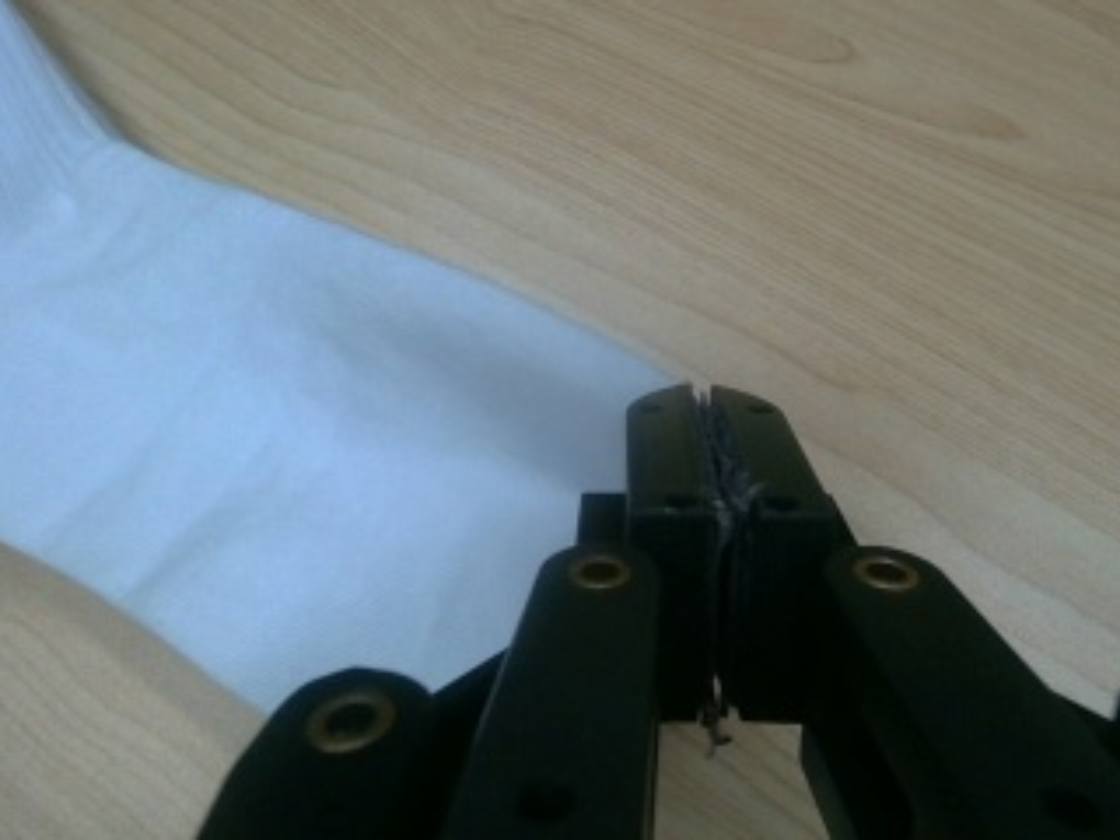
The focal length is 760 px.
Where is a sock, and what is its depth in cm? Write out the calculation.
Position in the image: (218, 400)
Endpoints: (70, 571), (275, 205)
Size in the image = √((275 - 70)² + (571 - 205)²) = 420 px
Physical size ≈ 9.1 cm
Distance = focal length × physical size / size in the image = 760 × 9.1 / 420 = 16.5 cm
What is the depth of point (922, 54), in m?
0.215
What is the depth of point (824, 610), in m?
0.072
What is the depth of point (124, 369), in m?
0.167
